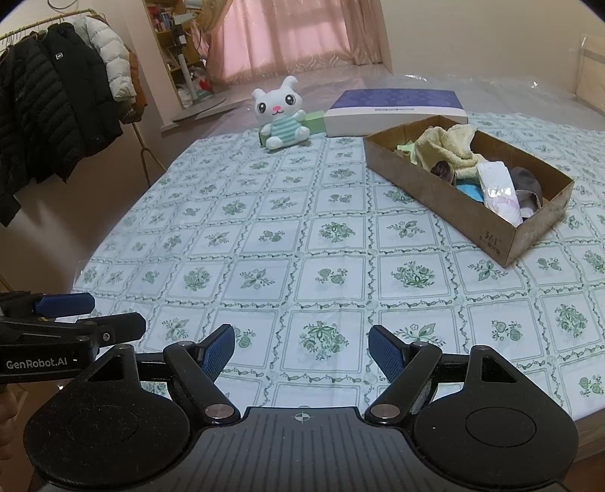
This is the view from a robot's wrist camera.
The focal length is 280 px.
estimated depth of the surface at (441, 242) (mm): 348
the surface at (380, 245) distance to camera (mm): 371
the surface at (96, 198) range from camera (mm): 1198
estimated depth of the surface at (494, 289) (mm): 271
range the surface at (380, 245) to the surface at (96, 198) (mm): 1499
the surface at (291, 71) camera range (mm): 1824
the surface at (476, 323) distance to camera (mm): 253
